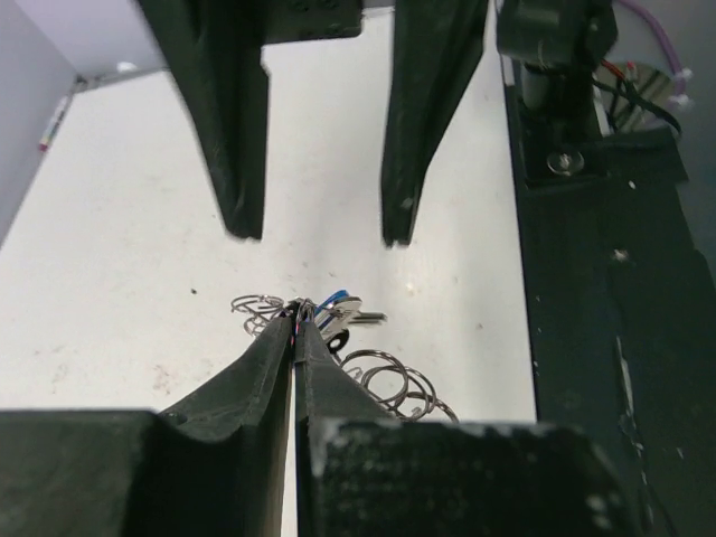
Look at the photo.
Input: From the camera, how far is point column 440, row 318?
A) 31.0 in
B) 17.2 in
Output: B) 17.2 in
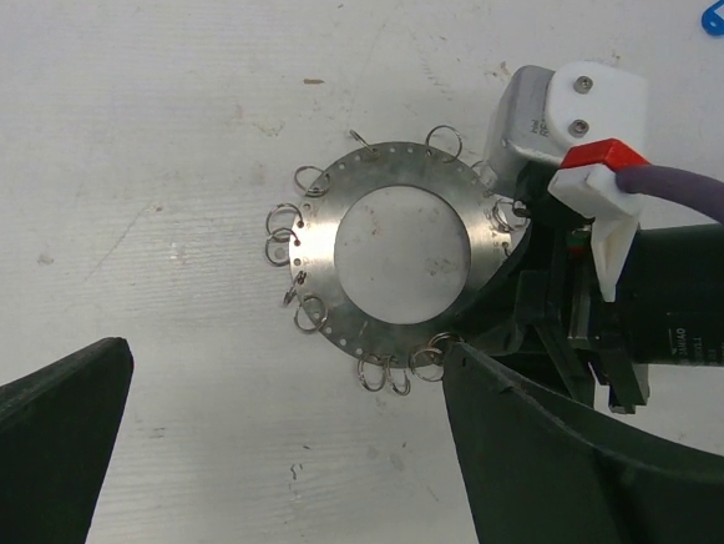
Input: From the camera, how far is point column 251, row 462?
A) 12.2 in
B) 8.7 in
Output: A) 12.2 in
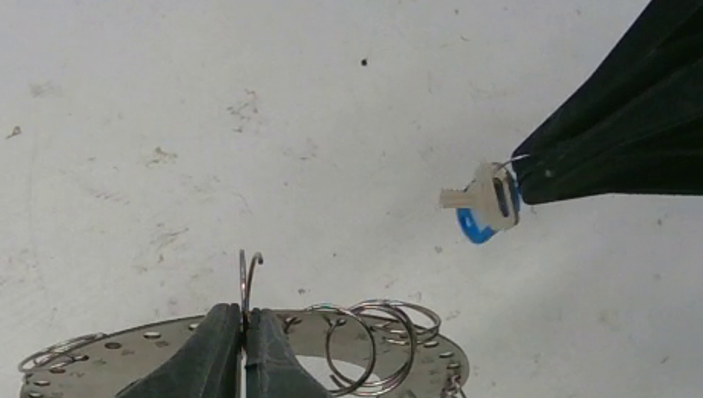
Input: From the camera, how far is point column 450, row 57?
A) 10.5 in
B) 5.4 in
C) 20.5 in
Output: C) 20.5 in
